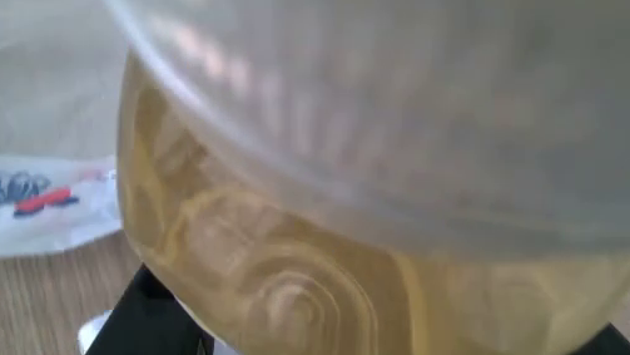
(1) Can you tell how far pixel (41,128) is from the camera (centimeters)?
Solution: About 26.3 centimeters.
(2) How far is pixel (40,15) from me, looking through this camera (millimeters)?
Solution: I'd estimate 298 millimeters.
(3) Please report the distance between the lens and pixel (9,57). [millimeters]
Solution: Close to 283 millimeters.
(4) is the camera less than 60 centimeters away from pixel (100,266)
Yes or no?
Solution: yes
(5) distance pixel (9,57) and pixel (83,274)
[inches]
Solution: 6.7 inches or so.
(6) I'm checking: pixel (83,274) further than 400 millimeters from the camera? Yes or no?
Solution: no
